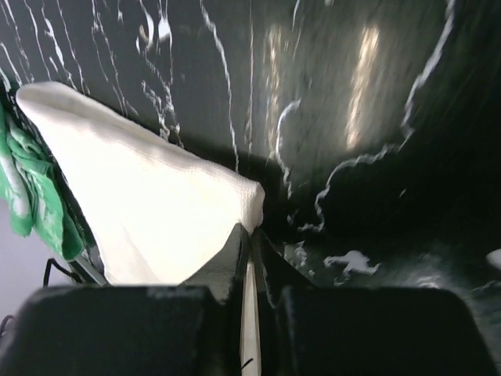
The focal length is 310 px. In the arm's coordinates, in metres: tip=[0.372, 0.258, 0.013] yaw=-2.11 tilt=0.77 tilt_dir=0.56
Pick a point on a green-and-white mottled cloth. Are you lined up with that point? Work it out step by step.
Green-and-white mottled cloth: at (37, 207)
Where the gripper would land if lowered straight down: (253, 228)
Offset right in the image ≈ -0.383 m
Offset up in the image ≈ -0.143 m (measured in the arm's xy plane; from this camera angle, the point appears above the landing spot)
Image right, in the arm's axes = (cos(yaw), sin(yaw)) = (cos(-2.11), sin(-2.11)) = (-0.513, -0.858)
Image up, in the arm's axes = (-sin(yaw), cos(yaw)) = (0.858, -0.513)
Move = offset right · image right + offset up · image up = -0.383 · (-0.513, -0.858) + (-0.143) · (0.858, -0.513) = (0.074, 0.402) m
Goal = tip + move = (0.372, 0.258) + (0.074, 0.402) = (0.446, 0.660) m
Length of the move = √(0.074² + 0.402²) = 0.409 m
Lined up (within 0.02 m)? 0.409 ≥ 0.02, so no
